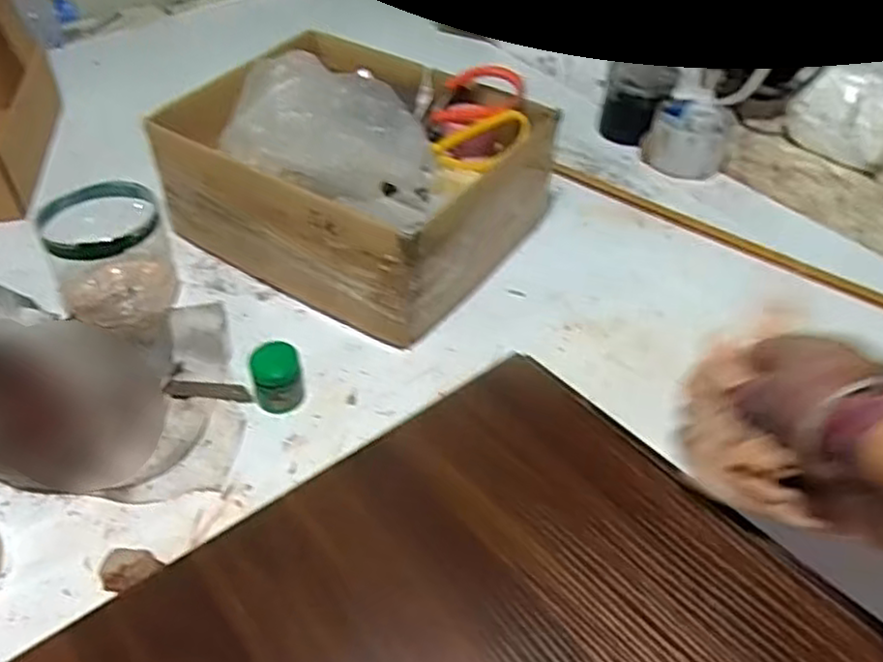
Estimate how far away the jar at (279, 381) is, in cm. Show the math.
Endpoints: (275, 340), (275, 414)
Actual size ≈ 5.8 cm
Size in the image = 414 − 340 = 74 px
Focal length ≈ 710 px
Depth = focal length × actual size / size in the image = 710 × 5.8 / 74 = 55.6 cm
